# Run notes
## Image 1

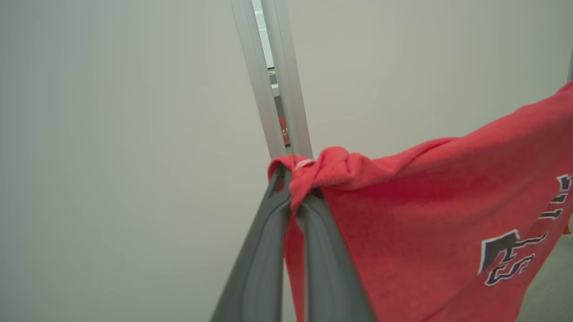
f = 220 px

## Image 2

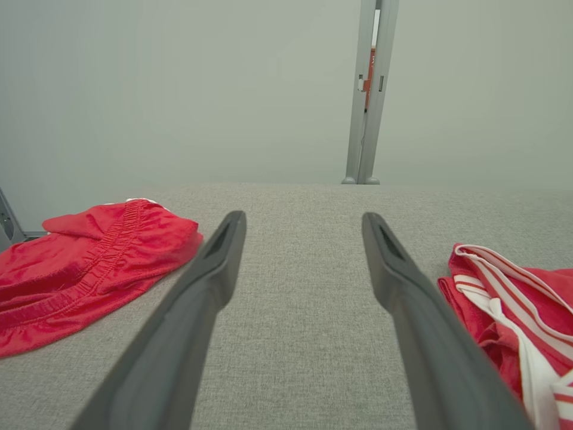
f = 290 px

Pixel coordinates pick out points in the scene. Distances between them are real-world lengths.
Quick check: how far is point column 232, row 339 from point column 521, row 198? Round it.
It comes to 46 cm.
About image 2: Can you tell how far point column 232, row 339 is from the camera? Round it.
I'd say 23 cm.
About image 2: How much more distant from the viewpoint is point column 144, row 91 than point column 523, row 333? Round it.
About 49 cm further away.
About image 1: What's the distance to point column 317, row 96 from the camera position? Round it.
Close to 38 cm.
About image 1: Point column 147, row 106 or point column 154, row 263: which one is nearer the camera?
Point column 147, row 106 is closest.
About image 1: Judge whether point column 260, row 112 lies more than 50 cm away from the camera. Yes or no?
no
